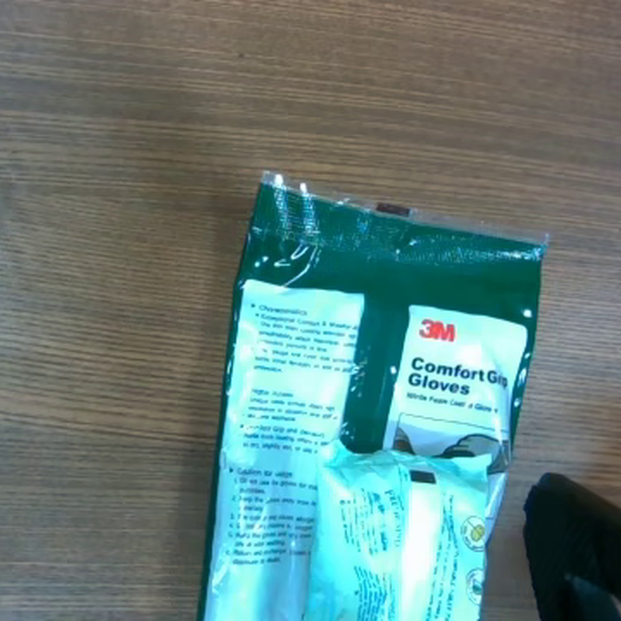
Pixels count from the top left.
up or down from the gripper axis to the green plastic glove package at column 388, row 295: down
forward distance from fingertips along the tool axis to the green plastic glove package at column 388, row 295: 14.3 cm
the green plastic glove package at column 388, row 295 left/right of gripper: right
